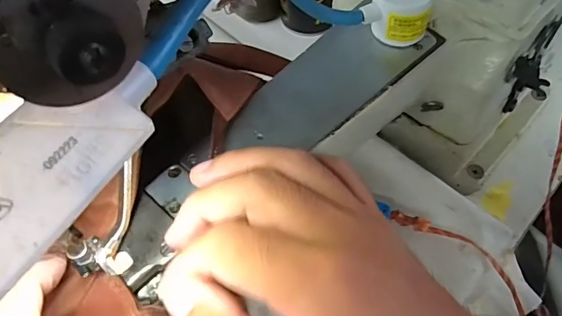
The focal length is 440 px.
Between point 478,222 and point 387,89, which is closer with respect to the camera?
point 387,89

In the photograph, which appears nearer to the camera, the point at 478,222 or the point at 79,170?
the point at 79,170

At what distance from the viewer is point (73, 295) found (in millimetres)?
202

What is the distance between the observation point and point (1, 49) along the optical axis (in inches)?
3.20

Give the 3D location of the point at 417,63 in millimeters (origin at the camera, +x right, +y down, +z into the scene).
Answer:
(85, -59, 265)

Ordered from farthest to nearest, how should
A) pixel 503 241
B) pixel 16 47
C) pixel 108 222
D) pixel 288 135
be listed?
pixel 503 241
pixel 288 135
pixel 108 222
pixel 16 47

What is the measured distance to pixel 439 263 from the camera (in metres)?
0.33

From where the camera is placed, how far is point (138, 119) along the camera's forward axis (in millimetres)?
114

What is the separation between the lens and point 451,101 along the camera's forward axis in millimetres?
313

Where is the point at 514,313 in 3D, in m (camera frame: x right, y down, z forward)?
(0.186, 0.124, 0.326)

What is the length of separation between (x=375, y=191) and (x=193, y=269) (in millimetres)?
229

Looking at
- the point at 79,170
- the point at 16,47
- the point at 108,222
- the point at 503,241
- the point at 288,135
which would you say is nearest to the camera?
the point at 16,47

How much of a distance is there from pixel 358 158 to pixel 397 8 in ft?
0.52

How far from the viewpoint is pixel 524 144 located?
1.310ft

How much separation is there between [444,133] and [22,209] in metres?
0.31

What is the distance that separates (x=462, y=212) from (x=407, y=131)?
0.08 meters

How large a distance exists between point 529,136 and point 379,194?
174mm

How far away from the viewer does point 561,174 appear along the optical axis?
379 millimetres

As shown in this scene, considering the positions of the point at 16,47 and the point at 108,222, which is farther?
the point at 108,222

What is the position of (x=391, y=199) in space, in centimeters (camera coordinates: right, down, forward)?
(9.4, 3.5, 36.0)

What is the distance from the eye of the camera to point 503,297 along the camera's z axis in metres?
0.33

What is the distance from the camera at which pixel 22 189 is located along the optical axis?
9.7 cm

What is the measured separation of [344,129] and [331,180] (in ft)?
0.24
